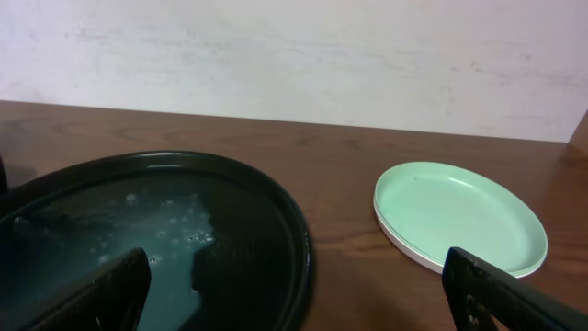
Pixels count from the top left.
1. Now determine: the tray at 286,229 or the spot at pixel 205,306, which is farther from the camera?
tray at 286,229
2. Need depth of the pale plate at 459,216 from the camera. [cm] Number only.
37.5
